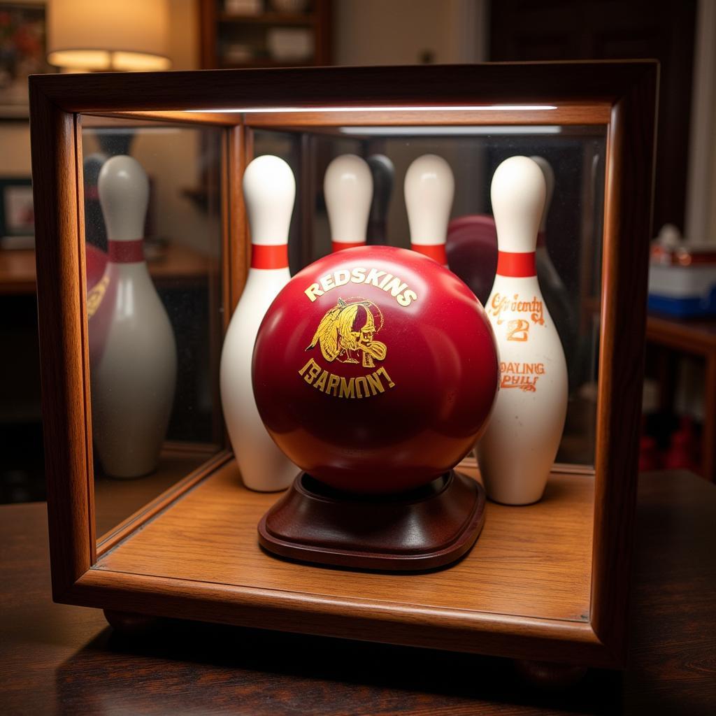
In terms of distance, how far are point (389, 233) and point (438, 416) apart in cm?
31

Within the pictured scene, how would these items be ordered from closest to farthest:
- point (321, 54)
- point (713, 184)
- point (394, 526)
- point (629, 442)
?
point (629, 442) → point (394, 526) → point (713, 184) → point (321, 54)

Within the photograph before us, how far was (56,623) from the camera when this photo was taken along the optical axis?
2.34 ft

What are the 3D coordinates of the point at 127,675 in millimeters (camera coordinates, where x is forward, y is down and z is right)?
(636, 230, -167)

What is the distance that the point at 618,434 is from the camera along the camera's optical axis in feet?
1.82

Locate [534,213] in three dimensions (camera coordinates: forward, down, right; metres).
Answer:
(0.78, -0.13, 0.16)

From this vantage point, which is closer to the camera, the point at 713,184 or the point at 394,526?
the point at 394,526

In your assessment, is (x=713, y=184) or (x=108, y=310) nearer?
(x=108, y=310)

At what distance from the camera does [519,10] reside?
3311 mm

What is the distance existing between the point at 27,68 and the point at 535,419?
11.2ft

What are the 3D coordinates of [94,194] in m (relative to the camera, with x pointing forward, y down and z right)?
(0.70, -0.13, -0.21)

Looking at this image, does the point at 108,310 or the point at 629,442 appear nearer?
the point at 629,442

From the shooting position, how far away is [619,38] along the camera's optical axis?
3102 mm

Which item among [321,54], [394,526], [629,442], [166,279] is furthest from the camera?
[321,54]

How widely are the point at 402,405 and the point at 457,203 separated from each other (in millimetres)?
311

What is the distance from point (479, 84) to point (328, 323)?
208 millimetres

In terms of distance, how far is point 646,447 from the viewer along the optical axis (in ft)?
6.55

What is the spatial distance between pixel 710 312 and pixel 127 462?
1.85 m

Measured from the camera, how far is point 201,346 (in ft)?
3.03

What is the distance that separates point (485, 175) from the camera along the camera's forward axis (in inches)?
32.9

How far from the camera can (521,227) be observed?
2.57ft

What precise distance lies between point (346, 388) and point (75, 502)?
0.73 feet

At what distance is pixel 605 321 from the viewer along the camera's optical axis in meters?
0.55
